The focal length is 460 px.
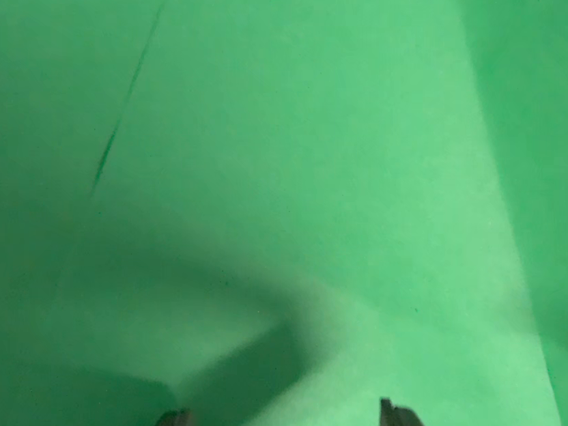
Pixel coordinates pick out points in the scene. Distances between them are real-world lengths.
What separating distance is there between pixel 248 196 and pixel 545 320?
91 mm

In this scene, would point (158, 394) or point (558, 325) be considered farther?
point (558, 325)

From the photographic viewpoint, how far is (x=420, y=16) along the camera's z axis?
0.355 ft

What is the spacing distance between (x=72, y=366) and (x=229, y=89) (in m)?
0.064

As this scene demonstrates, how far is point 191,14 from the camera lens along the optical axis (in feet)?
0.307

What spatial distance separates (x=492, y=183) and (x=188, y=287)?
0.272 feet

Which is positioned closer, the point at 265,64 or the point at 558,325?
the point at 265,64

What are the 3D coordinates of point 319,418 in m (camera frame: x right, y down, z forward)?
(0.009, 0.049, 0.121)

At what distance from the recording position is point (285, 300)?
0.113m

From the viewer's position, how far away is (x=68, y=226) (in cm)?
9.3

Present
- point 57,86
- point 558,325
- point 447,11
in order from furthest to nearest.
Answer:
point 558,325, point 447,11, point 57,86

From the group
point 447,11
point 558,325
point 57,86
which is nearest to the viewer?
point 57,86

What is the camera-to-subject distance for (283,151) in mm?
105

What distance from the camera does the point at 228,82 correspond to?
0.098 metres

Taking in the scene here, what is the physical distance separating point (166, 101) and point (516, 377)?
12.4cm

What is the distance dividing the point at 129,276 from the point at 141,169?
0.86 inches

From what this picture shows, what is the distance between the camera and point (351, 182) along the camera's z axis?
111 millimetres

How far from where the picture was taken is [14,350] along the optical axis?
0.093m

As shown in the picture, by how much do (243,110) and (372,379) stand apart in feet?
0.244

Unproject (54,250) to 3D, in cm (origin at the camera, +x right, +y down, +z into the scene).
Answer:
(-4.7, 0.7, 9.3)

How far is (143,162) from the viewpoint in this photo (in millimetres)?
96

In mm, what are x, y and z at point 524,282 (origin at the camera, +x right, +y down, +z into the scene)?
(69, 18, 133)

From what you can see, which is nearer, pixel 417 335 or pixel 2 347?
pixel 2 347
